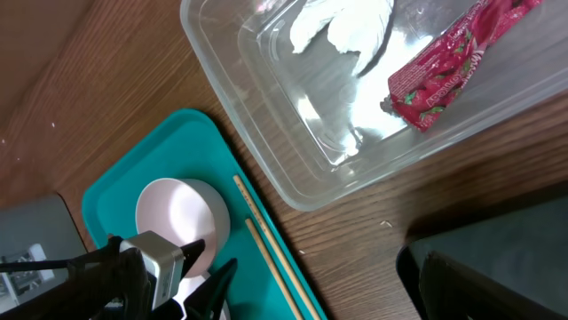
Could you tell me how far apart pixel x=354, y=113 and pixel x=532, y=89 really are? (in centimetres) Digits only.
13.5
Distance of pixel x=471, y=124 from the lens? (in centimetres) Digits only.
16.3
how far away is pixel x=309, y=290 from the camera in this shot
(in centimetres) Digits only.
32.0
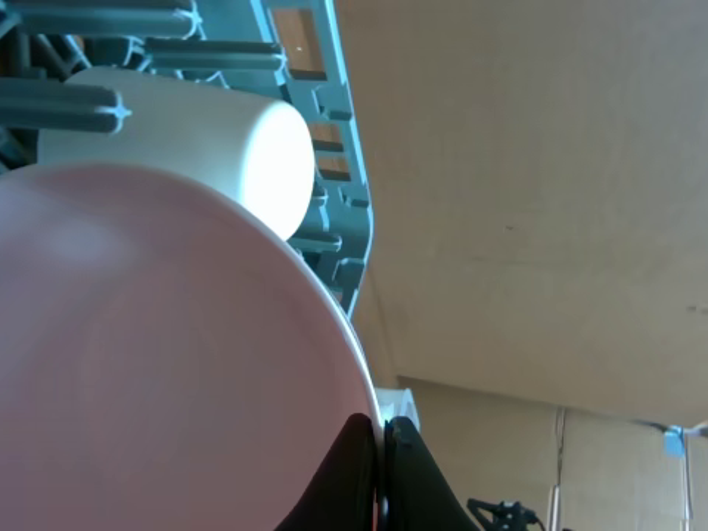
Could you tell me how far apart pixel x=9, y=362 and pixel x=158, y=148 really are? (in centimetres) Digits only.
8.3
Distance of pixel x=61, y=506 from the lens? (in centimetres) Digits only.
12.5
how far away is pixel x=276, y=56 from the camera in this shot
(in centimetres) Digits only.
24.4
